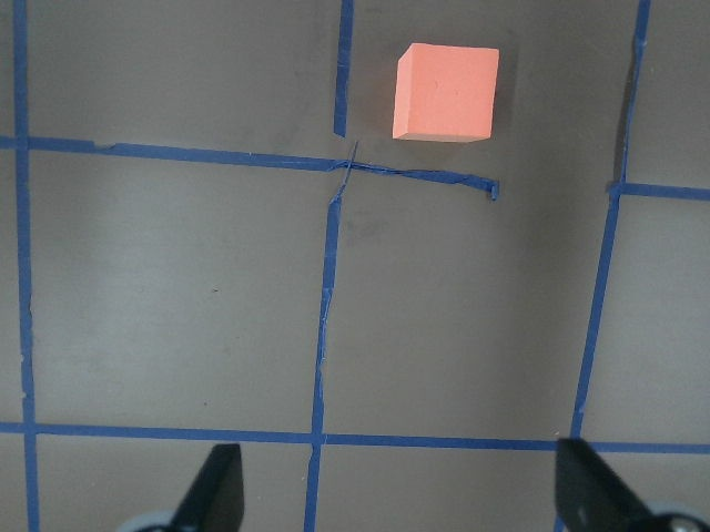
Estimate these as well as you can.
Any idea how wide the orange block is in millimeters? 71 mm.
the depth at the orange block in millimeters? 354 mm.
